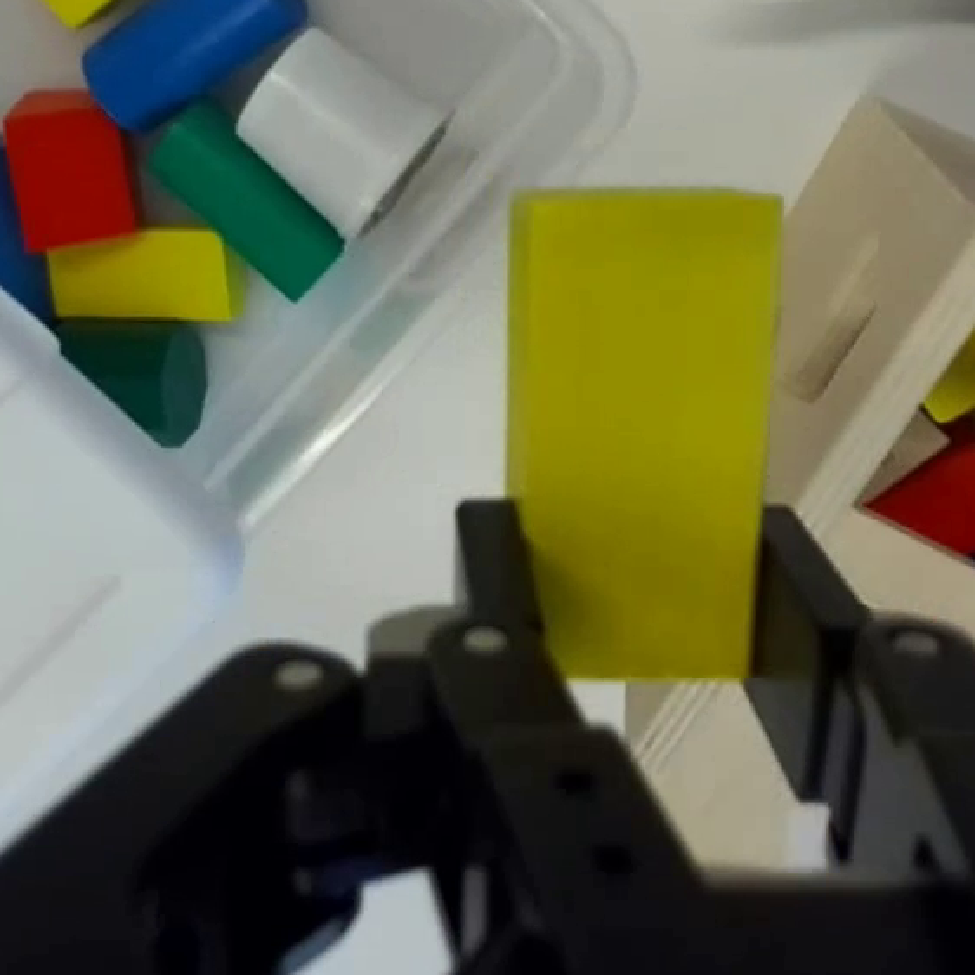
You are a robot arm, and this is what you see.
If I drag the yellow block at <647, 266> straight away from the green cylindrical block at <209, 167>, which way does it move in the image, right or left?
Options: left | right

right

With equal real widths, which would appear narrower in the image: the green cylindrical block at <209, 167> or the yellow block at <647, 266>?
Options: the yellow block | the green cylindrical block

the green cylindrical block

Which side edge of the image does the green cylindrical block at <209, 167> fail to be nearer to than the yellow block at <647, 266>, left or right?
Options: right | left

right

